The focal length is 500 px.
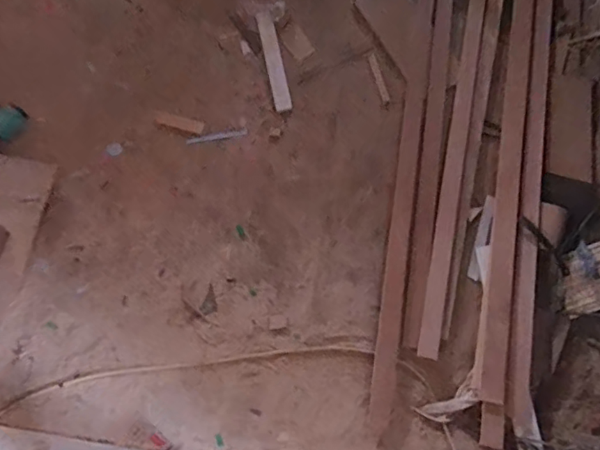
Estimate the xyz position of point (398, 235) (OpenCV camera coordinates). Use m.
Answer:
(0.279, 0.029, 1.429)

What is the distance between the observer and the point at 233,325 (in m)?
1.36

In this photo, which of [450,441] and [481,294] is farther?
[481,294]

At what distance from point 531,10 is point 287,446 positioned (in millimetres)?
1529

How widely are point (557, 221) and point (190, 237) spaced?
1046 millimetres

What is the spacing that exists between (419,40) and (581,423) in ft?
3.93

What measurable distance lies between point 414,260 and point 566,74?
79.6 centimetres

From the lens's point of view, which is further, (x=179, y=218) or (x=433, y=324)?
(x=179, y=218)

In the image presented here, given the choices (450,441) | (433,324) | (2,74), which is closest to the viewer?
(450,441)

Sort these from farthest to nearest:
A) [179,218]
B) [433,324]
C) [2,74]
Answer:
[2,74], [179,218], [433,324]

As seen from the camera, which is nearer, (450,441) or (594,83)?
(450,441)

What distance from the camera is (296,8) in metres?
1.67

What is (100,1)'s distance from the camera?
5.736 ft

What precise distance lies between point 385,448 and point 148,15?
152.7 centimetres

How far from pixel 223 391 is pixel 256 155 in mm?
692

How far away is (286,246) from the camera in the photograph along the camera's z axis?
4.792ft

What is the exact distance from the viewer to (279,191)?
1.52 m

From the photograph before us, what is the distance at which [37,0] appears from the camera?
1.74 metres

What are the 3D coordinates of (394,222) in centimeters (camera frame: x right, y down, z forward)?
(27.0, -0.7, 144.2)

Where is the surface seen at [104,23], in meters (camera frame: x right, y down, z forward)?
(-0.678, -0.699, 1.741)

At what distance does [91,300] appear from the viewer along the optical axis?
1.37 m

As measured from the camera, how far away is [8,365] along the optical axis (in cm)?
128.5

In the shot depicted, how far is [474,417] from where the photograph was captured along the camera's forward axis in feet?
4.04
